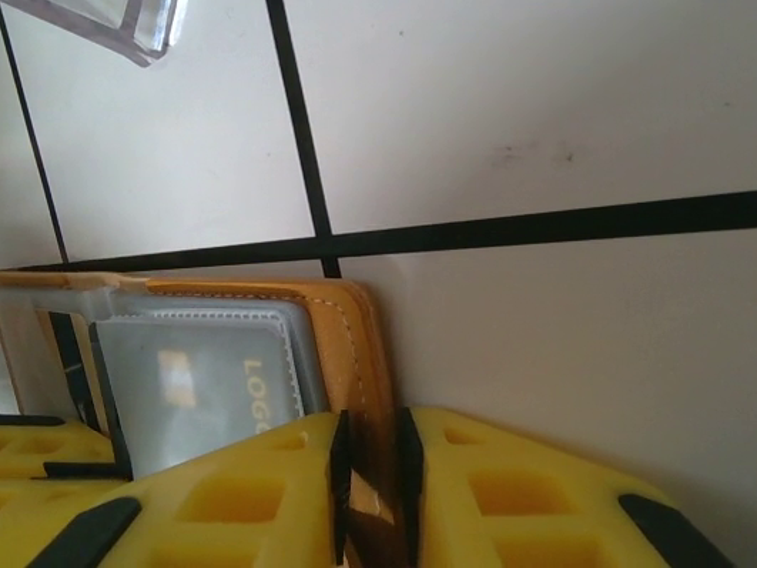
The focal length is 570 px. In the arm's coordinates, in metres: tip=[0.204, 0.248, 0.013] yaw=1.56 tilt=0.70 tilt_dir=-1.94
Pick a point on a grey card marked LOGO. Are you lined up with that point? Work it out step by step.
Grey card marked LOGO: at (201, 397)
Spot straight below the gripper: (376, 439)
Gap right in the picture ≈ -0.034 m
Gap up in the picture ≈ 0.002 m
Picture right, in the arm's axes = (cos(yaw), sin(yaw)) = (cos(1.56), sin(1.56)) = (0.011, 1.000)
Picture up, in the arm's axes = (-sin(yaw), cos(yaw)) = (-1.000, 0.011)
Move = gap right × picture right + gap up × picture up = -0.034 × (0.011, 1.000) + 0.002 × (-1.000, 0.011) = (-0.002, -0.034) m
Goal = tip + move = (0.204, 0.248) + (-0.002, -0.034) = (0.202, 0.214) m
Length of the move = √((-0.002)² + (-0.034)²) = 0.034 m
Lined up (within 0.02 m)? 0.034 ≥ 0.02, so no
